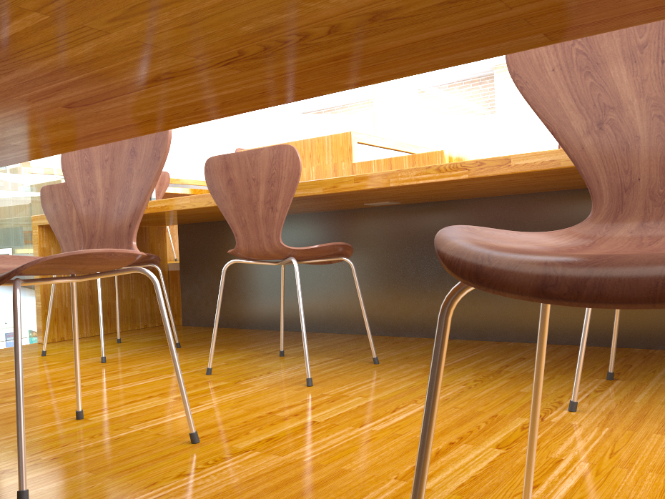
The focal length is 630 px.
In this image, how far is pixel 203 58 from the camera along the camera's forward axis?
0.56m

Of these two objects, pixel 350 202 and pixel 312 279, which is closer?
pixel 350 202

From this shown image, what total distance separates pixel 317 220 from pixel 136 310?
1.19m

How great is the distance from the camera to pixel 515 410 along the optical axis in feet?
4.70

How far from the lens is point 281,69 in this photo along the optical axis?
23.8 inches

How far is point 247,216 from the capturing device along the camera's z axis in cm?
194

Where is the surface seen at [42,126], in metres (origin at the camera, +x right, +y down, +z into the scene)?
(-0.37, -0.16, 0.81)

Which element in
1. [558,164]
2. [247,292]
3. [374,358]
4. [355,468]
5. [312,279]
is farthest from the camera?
[247,292]

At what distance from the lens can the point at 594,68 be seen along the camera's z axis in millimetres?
778

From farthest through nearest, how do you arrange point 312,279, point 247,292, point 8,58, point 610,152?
point 247,292 → point 312,279 → point 610,152 → point 8,58

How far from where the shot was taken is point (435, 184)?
185cm

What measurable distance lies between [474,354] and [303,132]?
683cm

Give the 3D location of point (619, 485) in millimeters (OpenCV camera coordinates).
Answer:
(442, 364, 974)

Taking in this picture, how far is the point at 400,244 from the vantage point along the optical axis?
267cm

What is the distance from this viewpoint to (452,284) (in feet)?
8.31

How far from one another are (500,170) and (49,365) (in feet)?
5.77

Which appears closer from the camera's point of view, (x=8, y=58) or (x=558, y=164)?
(x=8, y=58)

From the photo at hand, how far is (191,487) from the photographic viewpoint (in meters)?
1.05

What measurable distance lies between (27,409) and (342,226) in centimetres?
154

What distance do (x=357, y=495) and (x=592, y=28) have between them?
0.75 m

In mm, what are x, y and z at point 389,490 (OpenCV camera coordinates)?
(90, 380, 999)

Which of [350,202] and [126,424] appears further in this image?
[350,202]

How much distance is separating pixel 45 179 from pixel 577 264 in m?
3.05
